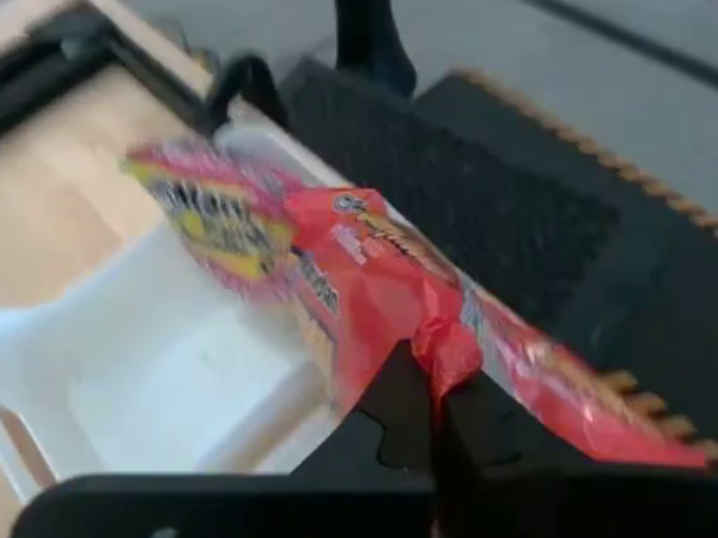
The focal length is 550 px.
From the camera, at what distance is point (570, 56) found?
162.2 centimetres

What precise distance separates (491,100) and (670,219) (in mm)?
958

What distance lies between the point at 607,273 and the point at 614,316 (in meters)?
0.056

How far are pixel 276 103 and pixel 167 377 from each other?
0.220 meters

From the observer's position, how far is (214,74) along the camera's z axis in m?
0.433

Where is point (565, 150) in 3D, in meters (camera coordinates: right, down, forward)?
(0.538, -0.308, 1.413)

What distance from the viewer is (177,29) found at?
1.866 metres

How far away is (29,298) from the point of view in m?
0.370

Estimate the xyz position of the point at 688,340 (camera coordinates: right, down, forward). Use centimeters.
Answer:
(65.9, 14.3, 107.4)

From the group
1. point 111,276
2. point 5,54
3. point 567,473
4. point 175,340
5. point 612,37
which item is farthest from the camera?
point 612,37

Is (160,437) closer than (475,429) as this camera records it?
No

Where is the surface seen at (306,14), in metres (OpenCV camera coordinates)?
(-0.175, -0.854, 1.830)

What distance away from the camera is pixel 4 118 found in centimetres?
43.7

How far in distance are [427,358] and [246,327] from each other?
0.849 feet

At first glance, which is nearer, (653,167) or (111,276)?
(111,276)

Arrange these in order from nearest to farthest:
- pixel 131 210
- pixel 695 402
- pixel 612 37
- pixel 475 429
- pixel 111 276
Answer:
pixel 475 429 < pixel 111 276 < pixel 131 210 < pixel 695 402 < pixel 612 37

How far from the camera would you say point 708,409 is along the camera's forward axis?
39.60 inches

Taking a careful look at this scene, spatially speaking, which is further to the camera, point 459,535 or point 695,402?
point 695,402

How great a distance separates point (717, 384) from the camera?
1.026 metres

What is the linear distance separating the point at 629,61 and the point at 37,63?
1605 millimetres

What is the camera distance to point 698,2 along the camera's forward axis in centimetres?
166.5

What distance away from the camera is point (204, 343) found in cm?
33.7
